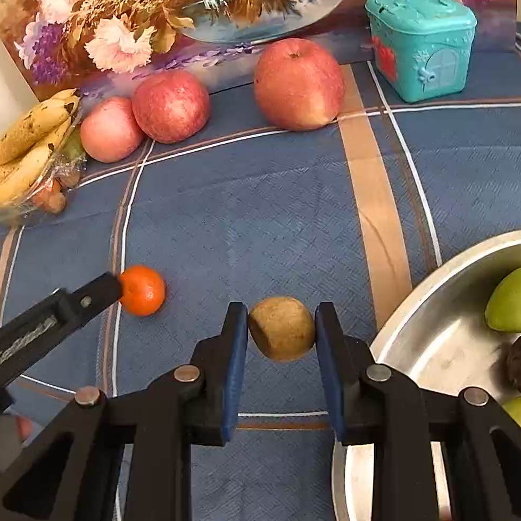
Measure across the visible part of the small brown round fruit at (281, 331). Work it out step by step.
Real size ≈ 2.3 cm
Edges: (279, 296), (283, 361)
Size in the image = √((283 - 279)² + (361 - 296)²) = 65 px
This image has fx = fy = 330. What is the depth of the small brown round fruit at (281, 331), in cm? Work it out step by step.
Distance from the camera = focal length × real size / size in the image = 330 × 2.3 / 65 = 11.7 cm
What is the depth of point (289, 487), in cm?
14.1
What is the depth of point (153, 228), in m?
0.252
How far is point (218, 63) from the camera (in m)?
0.300
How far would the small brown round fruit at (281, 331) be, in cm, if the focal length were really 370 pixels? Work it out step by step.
Distance from the camera = focal length × real size / size in the image = 370 × 2.3 / 65 = 13.1 cm
